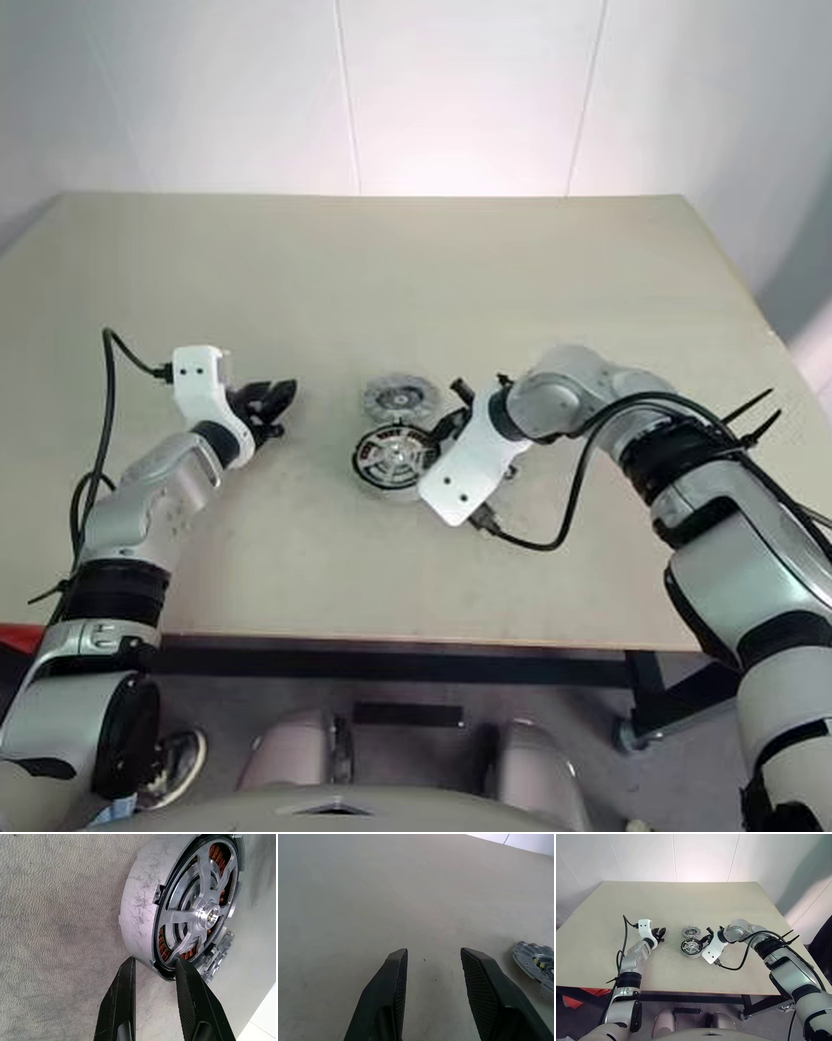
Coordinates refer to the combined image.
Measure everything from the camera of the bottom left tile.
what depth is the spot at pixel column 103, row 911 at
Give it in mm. Somewhere near 97 mm.
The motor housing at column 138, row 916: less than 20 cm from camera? Yes.
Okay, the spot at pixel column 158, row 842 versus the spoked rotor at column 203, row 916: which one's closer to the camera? The spot at pixel column 158, row 842 is closest.
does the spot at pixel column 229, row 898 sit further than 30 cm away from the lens No.
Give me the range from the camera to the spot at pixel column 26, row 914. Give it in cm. Maybe 7.3 cm.
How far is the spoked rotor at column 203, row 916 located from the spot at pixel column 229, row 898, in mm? 55 mm
